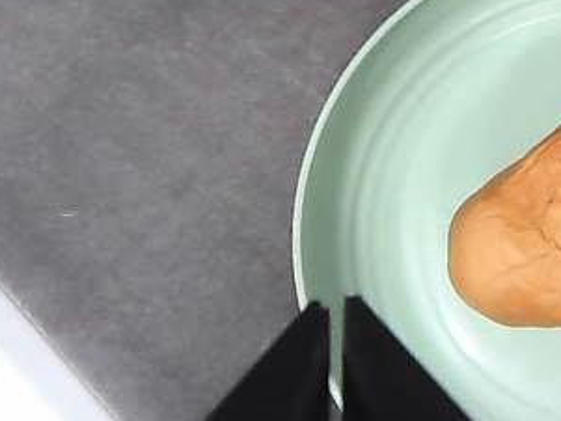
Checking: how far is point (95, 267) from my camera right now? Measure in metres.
approx. 0.353m
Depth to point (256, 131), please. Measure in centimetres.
approx. 33.7cm
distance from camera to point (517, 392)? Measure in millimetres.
approx. 277mm
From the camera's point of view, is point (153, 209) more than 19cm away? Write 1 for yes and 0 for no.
1
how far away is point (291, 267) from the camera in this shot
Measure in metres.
approx. 0.320m
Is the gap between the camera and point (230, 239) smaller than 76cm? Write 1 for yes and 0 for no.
1
